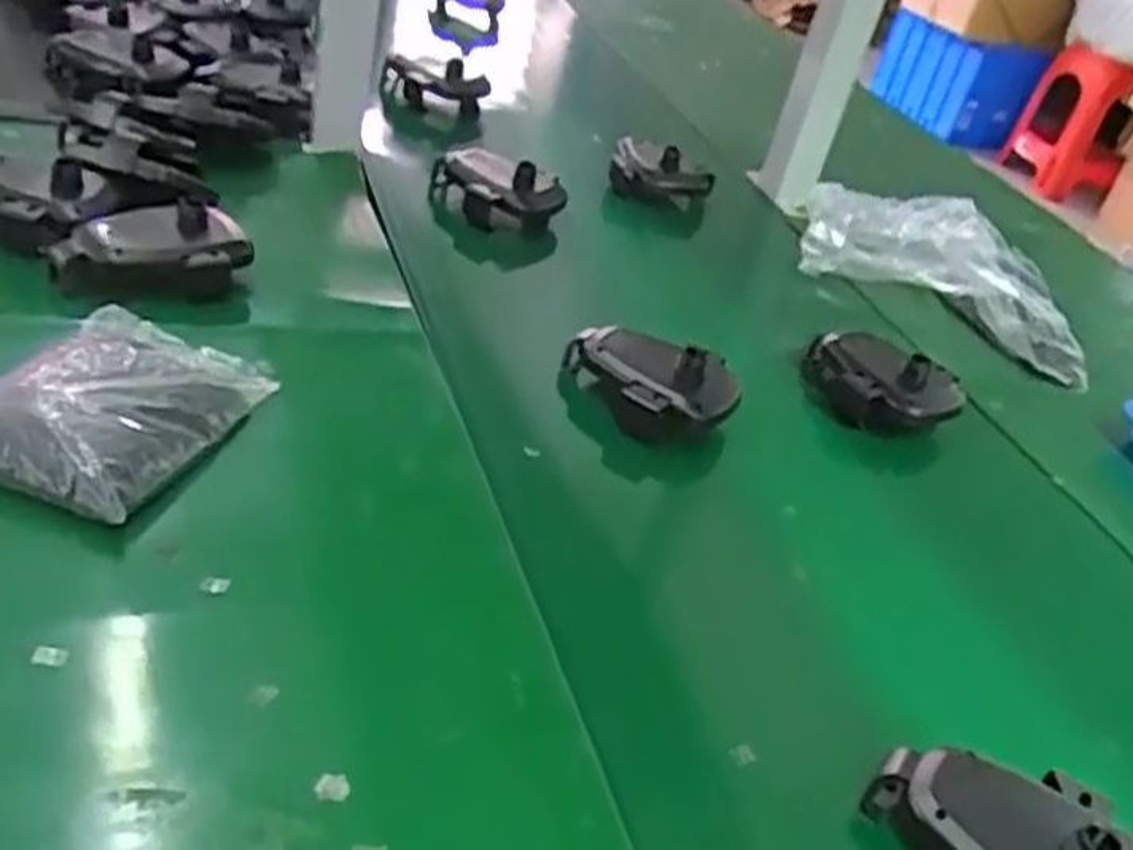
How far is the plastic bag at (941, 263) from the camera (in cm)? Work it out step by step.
Endpoints: (788, 214), (1077, 340)
Physical size ≈ 27.8 cm
Size in pixels = √((1077 - 788)² + (340 - 214)²) = 315 px
Focal length ≈ 1070 px
Depth = focal length · physical size / size in pixels = 1070 · 27.8 / 315 = 94.4 cm
